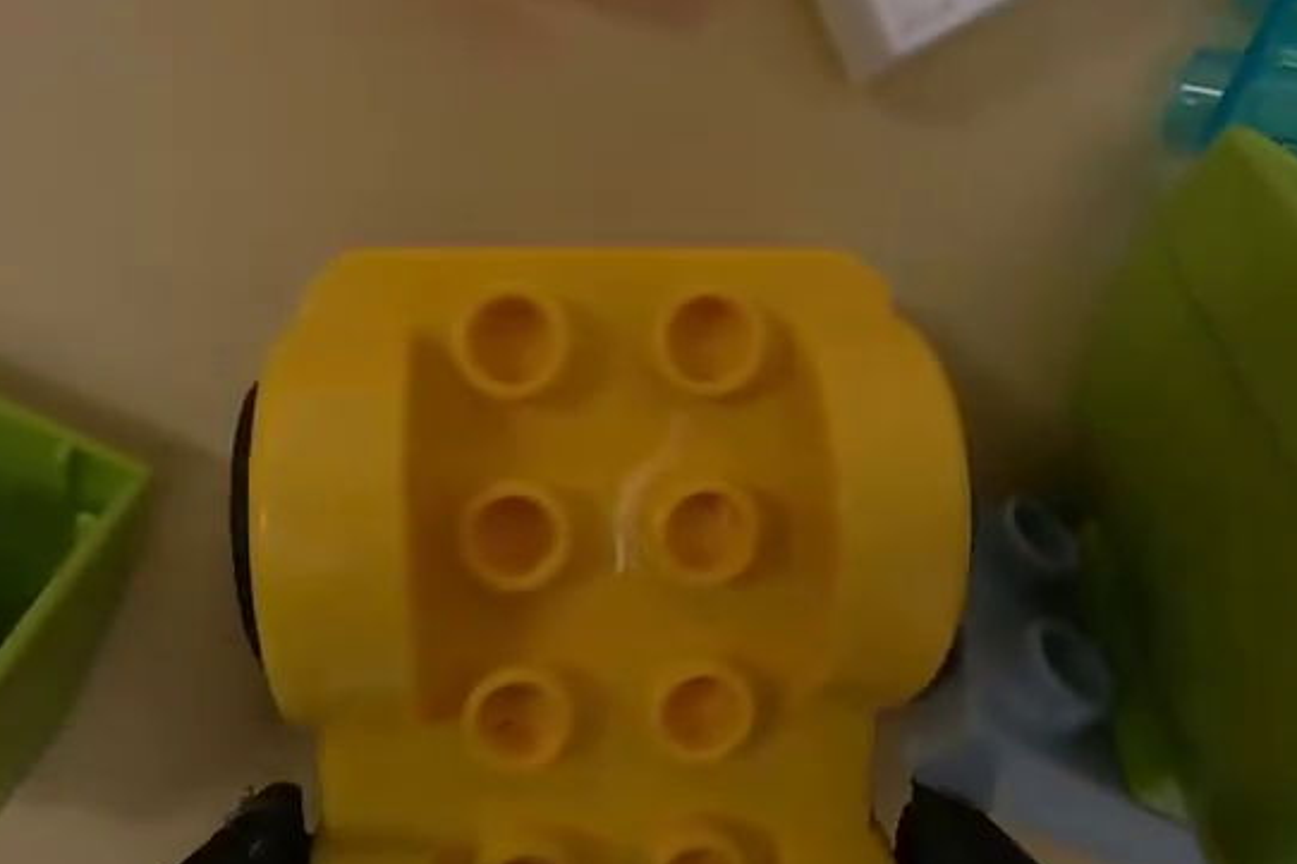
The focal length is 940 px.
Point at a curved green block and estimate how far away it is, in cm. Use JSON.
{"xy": [1250, 472], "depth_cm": 7.5}
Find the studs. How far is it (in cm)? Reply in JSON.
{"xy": [704, 532], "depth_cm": 6.6}
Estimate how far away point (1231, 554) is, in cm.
7.6
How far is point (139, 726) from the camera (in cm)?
10.2
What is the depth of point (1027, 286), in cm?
10.7
